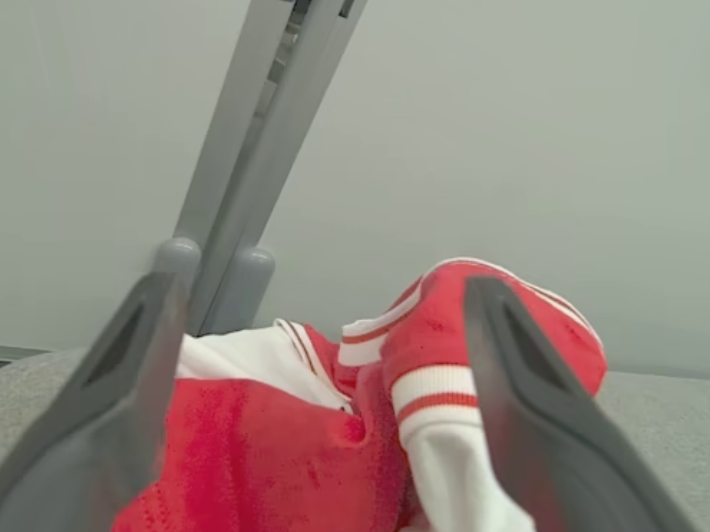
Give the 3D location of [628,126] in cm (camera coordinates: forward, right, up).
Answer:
(67.9, 25.7, 13.2)

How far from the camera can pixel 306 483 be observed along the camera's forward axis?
0.651 ft

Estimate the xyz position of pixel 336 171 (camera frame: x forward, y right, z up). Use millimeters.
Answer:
(630, -17, 85)

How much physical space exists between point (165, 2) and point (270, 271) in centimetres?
27.3

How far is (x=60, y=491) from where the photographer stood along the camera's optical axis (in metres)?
0.071

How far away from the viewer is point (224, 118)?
1.857 feet

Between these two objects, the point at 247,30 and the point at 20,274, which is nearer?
the point at 247,30

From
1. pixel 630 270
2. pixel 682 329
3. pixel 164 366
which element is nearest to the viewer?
pixel 164 366

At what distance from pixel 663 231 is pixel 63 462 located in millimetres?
798

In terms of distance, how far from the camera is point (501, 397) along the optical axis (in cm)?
9.2

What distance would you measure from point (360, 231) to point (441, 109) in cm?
14.0

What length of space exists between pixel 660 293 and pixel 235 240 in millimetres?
511

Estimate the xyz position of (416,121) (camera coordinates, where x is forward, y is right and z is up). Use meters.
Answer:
(0.618, 0.054, 0.127)

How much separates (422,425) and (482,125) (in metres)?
0.497

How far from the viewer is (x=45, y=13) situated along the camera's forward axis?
1.545 feet

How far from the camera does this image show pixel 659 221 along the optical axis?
772mm

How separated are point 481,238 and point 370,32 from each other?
26.1 cm

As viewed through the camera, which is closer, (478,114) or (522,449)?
(522,449)

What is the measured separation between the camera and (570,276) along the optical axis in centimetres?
79.2

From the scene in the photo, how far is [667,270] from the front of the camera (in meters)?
0.826

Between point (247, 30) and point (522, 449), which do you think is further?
point (247, 30)

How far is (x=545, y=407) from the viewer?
0.085m

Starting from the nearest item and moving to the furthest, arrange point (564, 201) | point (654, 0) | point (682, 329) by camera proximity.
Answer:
point (654, 0) → point (564, 201) → point (682, 329)
